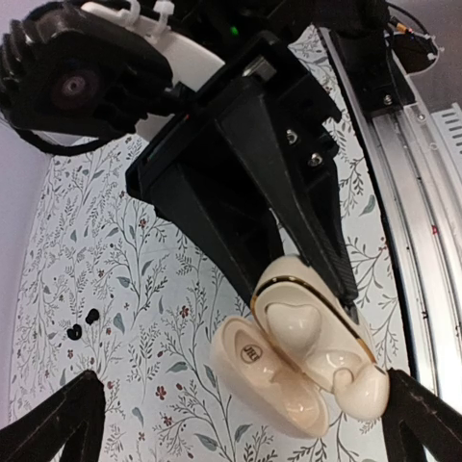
- If the image were flipped top to bottom before planning, on which side, left or right, would the case near (307, 322) appear? Return JSON.
- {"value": "right"}
- Which way should the aluminium rail near (437, 241) slide to reach the farther side edge of the photo, left or right? Return JSON.
- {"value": "left"}
- Trimming one side off the image so that the case near (307, 322) stays in, which side goes, the left or right? Return JSON.
- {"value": "left"}
